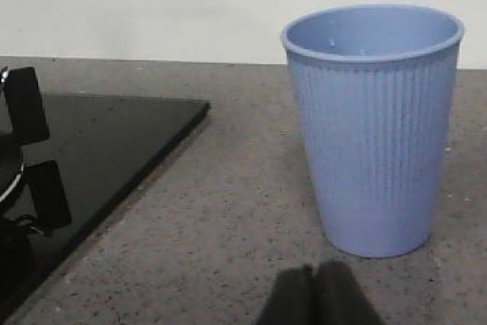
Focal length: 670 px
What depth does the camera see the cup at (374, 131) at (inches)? about 10.8 inches
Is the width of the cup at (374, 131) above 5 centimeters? yes
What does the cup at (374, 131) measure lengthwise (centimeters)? about 12.3 centimeters
